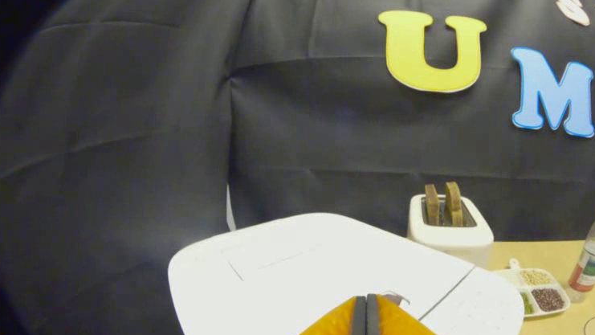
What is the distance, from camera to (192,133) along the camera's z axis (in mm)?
829

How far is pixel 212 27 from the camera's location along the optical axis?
2.659 ft

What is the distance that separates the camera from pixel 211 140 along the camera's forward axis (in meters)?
0.897

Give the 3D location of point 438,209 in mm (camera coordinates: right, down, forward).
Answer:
(241, 81, 385)

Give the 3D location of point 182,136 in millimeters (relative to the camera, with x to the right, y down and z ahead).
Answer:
(-393, -120, 801)

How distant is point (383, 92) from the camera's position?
701mm

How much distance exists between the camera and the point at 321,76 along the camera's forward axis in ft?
2.554

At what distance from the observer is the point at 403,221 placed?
73.9 centimetres

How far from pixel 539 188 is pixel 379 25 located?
2.628 ft

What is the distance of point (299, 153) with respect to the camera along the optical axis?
0.832 meters

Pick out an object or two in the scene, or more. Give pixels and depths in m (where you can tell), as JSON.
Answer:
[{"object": "white toaster", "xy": [450, 234], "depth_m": 0.309}, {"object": "button", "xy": [397, 297]}, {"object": "white rice cooker", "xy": [296, 273]}]

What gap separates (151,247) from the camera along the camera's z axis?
695 millimetres

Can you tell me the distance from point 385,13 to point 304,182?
0.705 meters

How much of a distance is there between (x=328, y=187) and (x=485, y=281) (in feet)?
2.189

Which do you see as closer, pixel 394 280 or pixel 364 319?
pixel 364 319

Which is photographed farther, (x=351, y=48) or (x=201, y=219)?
(x=201, y=219)

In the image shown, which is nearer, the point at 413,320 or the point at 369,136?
the point at 413,320

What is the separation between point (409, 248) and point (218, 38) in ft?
3.289
